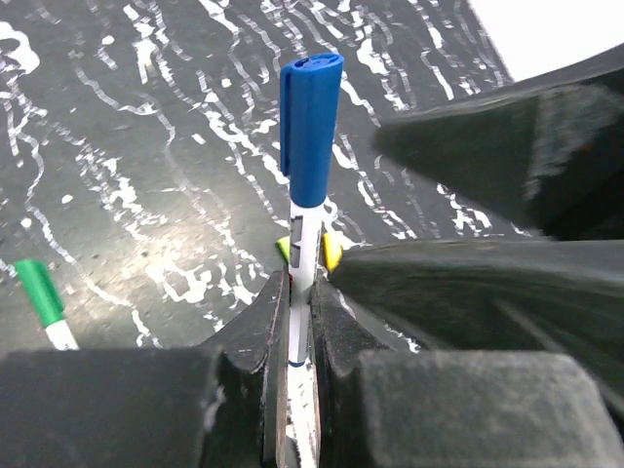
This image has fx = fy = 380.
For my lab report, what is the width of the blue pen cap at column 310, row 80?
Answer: 1.3cm.
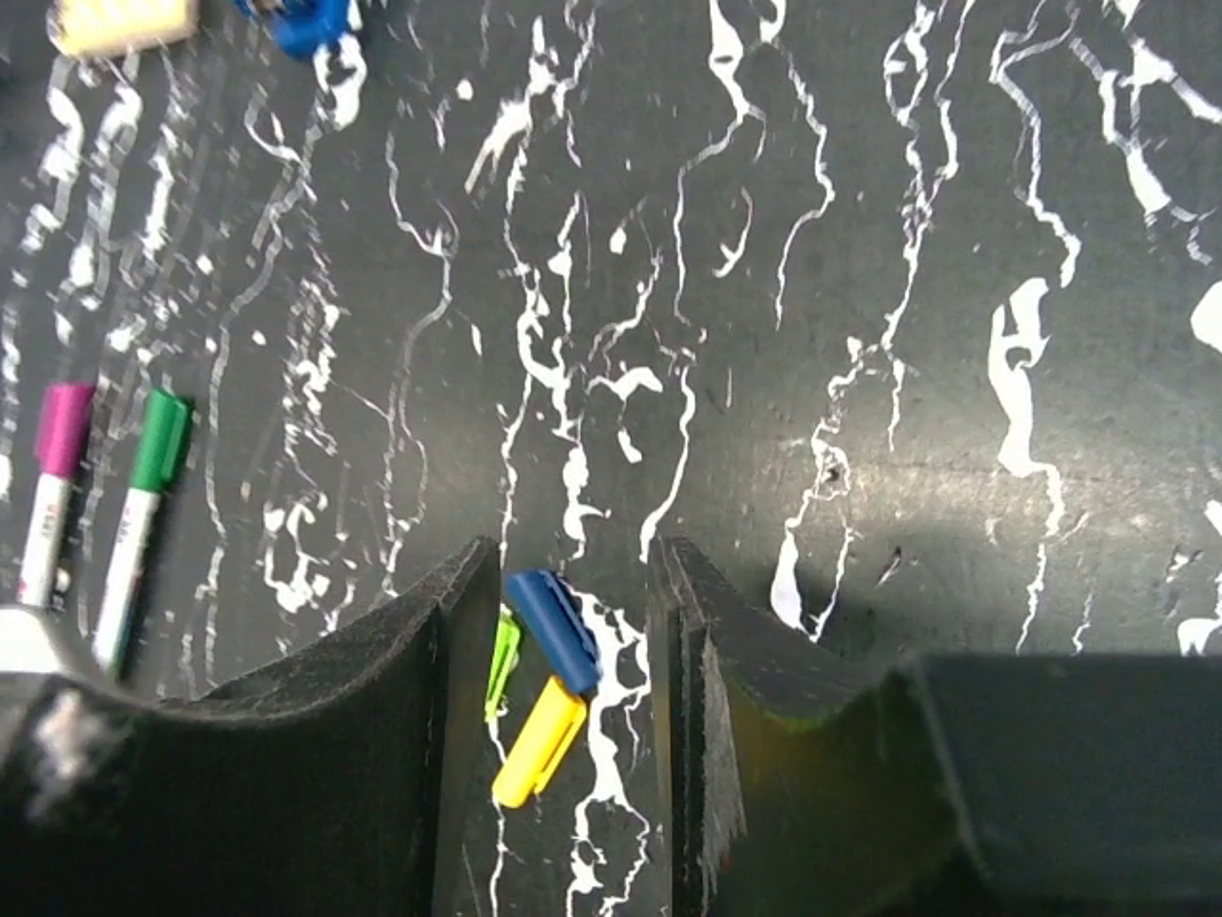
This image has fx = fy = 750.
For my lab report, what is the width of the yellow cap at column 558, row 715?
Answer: 1.5cm.
